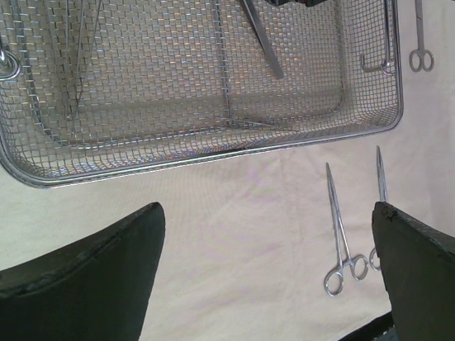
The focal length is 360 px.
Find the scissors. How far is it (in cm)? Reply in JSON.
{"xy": [422, 54], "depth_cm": 48.9}
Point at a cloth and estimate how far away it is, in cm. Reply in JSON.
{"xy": [242, 308], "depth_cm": 35.9}
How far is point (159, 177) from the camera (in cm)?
30.8
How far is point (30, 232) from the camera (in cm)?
25.9
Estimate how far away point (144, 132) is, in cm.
29.8
